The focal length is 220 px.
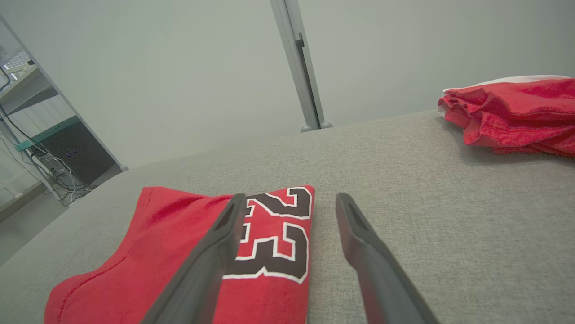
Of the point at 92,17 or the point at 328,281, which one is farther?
the point at 92,17

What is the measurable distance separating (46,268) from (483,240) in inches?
20.77

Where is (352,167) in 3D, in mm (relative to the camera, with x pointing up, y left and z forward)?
(13, -78, 265)

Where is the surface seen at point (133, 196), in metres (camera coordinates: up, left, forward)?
(-0.033, 0.284, 0.406)

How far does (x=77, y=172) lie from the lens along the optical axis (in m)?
1.506

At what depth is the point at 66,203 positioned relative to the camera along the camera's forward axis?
149.6cm

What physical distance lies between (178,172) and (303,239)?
35.2 centimetres

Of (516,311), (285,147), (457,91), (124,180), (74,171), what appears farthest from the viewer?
(74,171)

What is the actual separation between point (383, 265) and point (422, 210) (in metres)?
0.145

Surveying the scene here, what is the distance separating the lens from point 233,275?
144 millimetres

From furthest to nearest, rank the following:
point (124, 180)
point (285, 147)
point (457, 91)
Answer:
point (124, 180) > point (285, 147) > point (457, 91)

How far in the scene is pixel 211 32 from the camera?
64.0cm

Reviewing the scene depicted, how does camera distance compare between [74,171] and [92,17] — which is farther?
[74,171]

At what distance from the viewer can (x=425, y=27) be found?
51.3 centimetres

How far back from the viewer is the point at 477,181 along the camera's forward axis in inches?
7.64

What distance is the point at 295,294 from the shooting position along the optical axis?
0.457 feet

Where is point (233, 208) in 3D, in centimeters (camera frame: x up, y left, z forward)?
(-1.2, 2.3, 9.3)

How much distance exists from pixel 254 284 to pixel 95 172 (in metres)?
2.063

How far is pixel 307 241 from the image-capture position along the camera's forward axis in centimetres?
17.1

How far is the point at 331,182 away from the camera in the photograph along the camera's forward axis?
0.831ft

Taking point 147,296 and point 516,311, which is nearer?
point 516,311

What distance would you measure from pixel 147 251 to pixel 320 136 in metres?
0.290

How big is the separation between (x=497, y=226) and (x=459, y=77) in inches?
22.41
